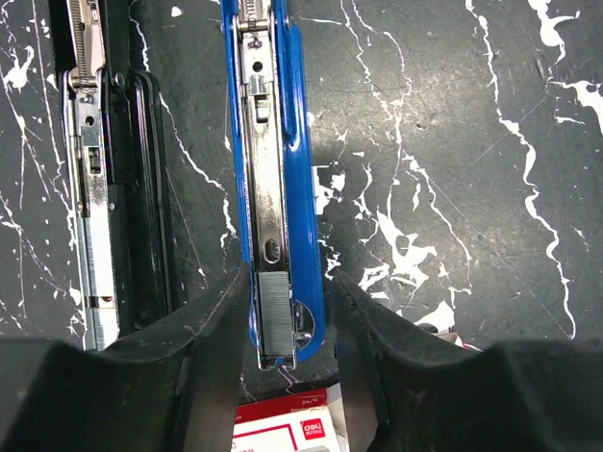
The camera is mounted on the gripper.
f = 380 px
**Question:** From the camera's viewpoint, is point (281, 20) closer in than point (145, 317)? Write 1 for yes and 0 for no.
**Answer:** 1

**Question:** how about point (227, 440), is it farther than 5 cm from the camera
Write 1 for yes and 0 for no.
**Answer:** 1

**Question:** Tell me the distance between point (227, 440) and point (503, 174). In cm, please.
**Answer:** About 15.1 cm.

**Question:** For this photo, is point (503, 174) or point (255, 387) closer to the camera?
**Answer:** Point (503, 174).

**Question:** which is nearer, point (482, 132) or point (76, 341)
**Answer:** Point (482, 132).

